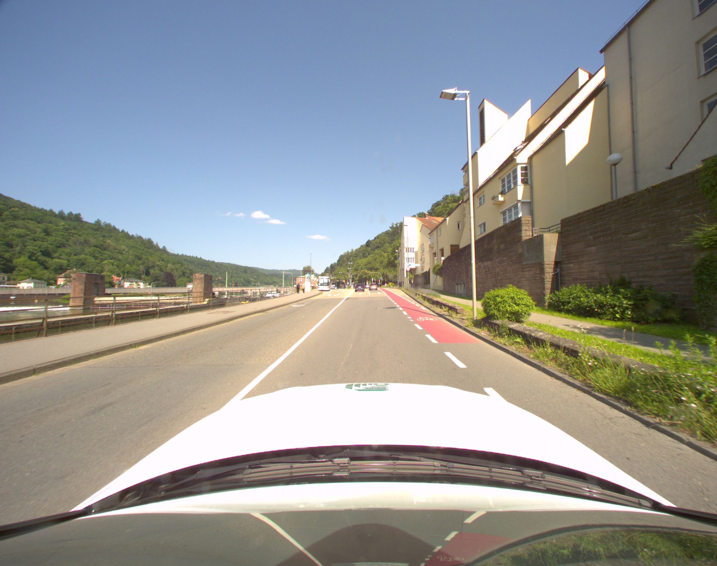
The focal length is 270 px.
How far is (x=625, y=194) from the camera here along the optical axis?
8.59 m

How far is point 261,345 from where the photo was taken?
686cm

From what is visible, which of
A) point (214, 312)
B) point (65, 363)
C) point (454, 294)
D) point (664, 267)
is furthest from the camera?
point (454, 294)

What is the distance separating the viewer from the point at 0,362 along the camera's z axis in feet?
17.1

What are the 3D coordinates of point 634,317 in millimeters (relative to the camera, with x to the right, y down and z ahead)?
(7219, 940, 7146)

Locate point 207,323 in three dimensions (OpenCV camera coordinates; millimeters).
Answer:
(-6099, 1636, 10468)

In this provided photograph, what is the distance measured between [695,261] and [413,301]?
1451 cm

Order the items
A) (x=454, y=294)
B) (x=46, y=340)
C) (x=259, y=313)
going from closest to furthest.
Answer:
(x=46, y=340) → (x=259, y=313) → (x=454, y=294)

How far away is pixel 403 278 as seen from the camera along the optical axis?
74.6 metres

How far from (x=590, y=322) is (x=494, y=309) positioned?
265 cm

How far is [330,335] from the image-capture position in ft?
26.1

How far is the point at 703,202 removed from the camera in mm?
6622

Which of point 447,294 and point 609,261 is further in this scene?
point 447,294

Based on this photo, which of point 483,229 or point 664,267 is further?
point 483,229

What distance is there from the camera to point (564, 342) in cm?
472

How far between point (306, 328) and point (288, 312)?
20.9 feet

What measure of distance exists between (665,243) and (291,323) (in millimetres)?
11914

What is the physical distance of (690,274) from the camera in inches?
245

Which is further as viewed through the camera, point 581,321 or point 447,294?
point 447,294

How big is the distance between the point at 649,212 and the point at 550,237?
3573 mm

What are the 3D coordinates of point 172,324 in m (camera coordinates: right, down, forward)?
(-7.20, 1.59, 10.13)

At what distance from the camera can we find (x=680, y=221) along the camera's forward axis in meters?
7.07

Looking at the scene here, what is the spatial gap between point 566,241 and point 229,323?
47.4 ft
